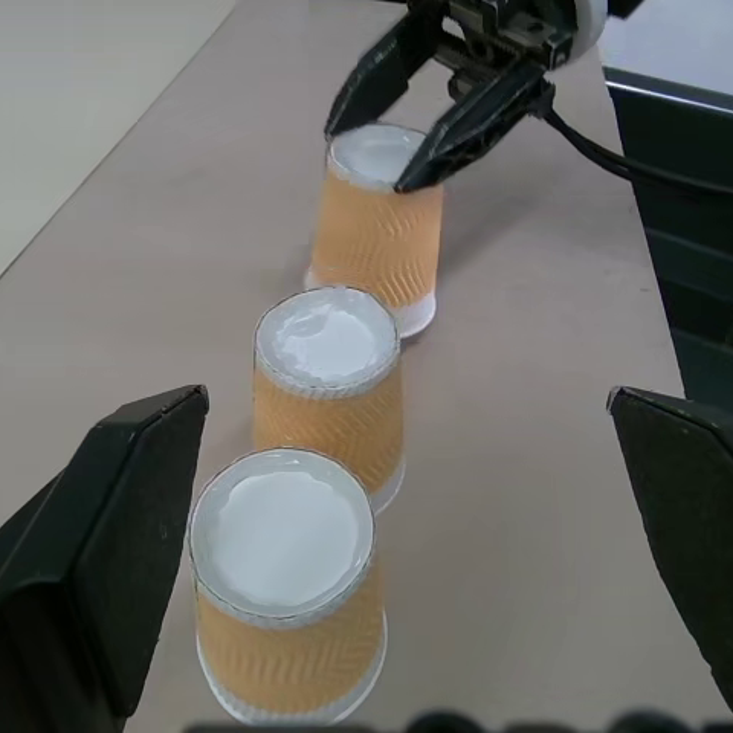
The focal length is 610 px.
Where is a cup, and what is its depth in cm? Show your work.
Pixel: (376, 243)
Edge pixels: (320, 218), (439, 238)
Span in pixels = sqrt((439 - 320)**2 + (238 - 218)**2) = 121 px
Physical span ~ 5.9 cm
Depth = focal length * physical span / span in pixels = 610 * 5.9 / 121 = 29.7 cm
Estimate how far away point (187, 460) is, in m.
0.09
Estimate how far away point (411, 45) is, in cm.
29.0
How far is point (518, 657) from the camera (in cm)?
22.9
